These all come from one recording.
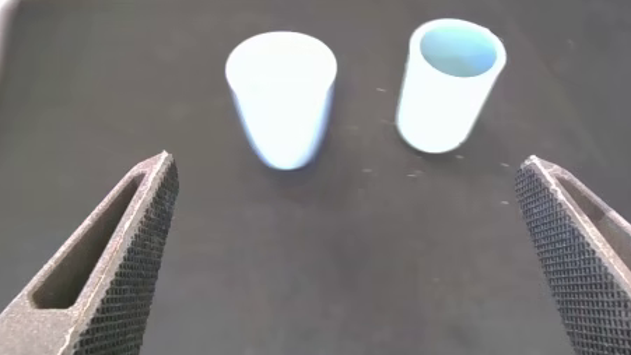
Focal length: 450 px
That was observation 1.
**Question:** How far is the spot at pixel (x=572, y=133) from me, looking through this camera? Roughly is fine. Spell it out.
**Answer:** Four hundred forty millimetres.

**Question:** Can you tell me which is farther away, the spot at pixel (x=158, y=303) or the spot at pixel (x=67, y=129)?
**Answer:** The spot at pixel (x=67, y=129).

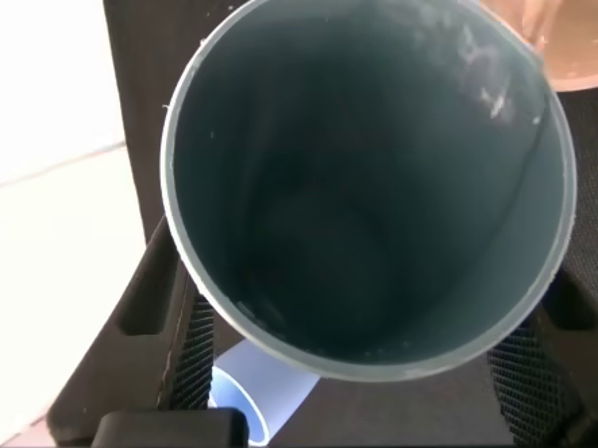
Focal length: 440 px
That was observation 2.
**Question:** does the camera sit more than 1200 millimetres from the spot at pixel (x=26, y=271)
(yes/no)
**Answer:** No.

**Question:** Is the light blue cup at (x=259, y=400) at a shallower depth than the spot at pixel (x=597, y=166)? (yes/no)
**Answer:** No.

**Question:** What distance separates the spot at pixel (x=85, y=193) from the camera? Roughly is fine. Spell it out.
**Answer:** Five hundred thirteen millimetres.

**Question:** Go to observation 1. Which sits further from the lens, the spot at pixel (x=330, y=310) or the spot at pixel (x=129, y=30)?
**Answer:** The spot at pixel (x=129, y=30).

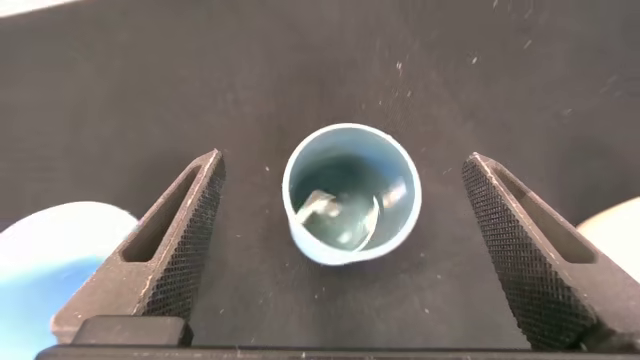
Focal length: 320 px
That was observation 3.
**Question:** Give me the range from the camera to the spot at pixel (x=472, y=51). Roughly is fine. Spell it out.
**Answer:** Three hundred eighteen millimetres.

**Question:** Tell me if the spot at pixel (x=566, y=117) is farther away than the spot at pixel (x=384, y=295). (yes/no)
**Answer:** Yes.

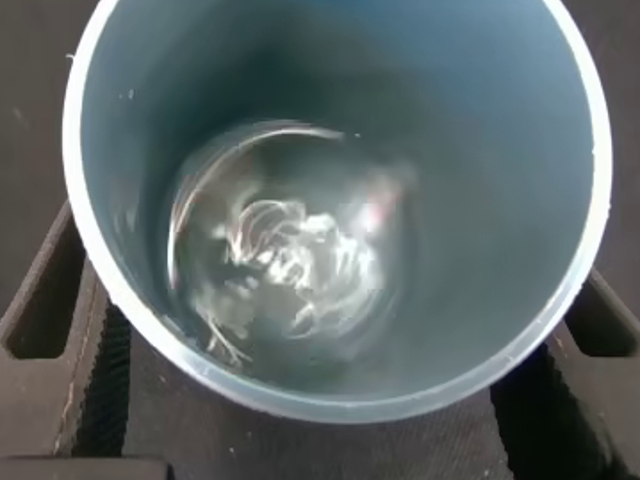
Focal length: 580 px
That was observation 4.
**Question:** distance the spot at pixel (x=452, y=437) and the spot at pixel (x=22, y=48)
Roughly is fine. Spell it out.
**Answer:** One hundred ninety-seven millimetres.

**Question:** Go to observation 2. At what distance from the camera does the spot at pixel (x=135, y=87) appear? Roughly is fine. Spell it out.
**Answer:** Four hundred twenty-seven millimetres.

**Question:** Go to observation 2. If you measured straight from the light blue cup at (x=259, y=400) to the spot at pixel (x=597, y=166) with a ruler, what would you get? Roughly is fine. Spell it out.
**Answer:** Two hundred sixty-four millimetres.

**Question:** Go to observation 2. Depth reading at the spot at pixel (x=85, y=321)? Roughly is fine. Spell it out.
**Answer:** Six hundred seventeen millimetres.

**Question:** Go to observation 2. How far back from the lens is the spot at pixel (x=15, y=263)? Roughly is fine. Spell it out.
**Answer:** Four hundred ninety-six millimetres.

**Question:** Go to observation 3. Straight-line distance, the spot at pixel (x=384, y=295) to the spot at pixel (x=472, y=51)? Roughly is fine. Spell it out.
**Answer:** Two hundred forty-nine millimetres.

